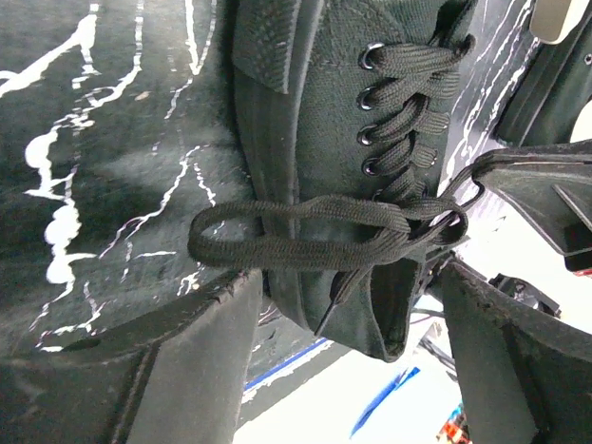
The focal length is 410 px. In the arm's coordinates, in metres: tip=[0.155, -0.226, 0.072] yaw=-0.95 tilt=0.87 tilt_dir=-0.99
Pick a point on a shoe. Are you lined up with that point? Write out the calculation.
Shoe: pixel (578, 70)
Going straight down, the gripper lands at: (254, 197)
Offset right in the picture: about 0.329 m
Offset up in the picture: about -0.079 m, after correcting for the viewing angle (in raw pixels, the point is above the landing spot)
Picture right, in the arm's axes = (cos(yaw), sin(yaw)) = (cos(-0.95), sin(-0.95)) = (0.582, -0.813)
Picture up, in the arm's axes = (-sin(yaw), cos(yaw)) = (0.813, 0.582)
Move = offset right * picture right + offset up * picture up = 0.329 * (0.582, -0.813) + (-0.079) * (0.813, 0.582) = (0.127, -0.313) m
Target = tip + move = (0.155, -0.226) + (0.127, -0.313) = (0.282, -0.539) m
Distance to move = sqrt(0.127^2 + (-0.313)^2) = 0.338 m
Lined up (within 0.02 m)? 0.338 >= 0.02, so no
